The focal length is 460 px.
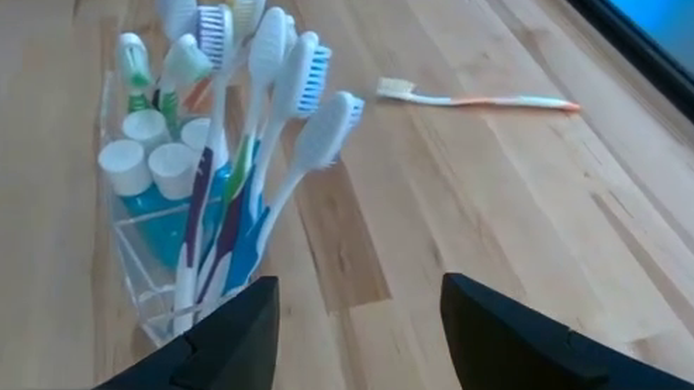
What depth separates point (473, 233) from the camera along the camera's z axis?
328mm

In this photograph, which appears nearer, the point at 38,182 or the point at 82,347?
the point at 82,347

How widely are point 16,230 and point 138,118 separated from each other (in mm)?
146

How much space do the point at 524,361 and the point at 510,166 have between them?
12.59 inches

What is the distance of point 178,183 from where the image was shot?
224 mm

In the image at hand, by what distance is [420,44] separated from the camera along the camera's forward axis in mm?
465

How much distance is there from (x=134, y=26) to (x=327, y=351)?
37.8cm

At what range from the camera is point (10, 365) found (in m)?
0.245

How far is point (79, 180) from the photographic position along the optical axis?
0.329 m

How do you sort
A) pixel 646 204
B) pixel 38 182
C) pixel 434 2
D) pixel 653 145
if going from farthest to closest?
pixel 434 2 → pixel 653 145 → pixel 646 204 → pixel 38 182

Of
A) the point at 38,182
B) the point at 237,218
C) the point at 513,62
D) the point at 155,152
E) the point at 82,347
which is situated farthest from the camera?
the point at 513,62

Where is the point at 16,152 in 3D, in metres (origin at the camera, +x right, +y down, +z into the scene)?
(-0.258, -0.033, 0.340)

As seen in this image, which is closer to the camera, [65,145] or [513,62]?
[65,145]

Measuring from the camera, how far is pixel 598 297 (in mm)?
303

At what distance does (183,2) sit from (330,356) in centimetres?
20.0

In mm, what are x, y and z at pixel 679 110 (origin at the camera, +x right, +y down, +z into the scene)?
(301, -76, 428)

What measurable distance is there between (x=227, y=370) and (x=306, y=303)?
0.226 meters

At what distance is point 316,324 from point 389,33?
1.049 feet

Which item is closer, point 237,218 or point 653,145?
point 237,218

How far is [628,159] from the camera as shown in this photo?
15.15 inches

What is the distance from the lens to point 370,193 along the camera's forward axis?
343 millimetres

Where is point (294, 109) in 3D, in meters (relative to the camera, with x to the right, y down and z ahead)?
(-0.020, -0.032, 0.172)

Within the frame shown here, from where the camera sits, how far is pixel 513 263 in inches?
12.38
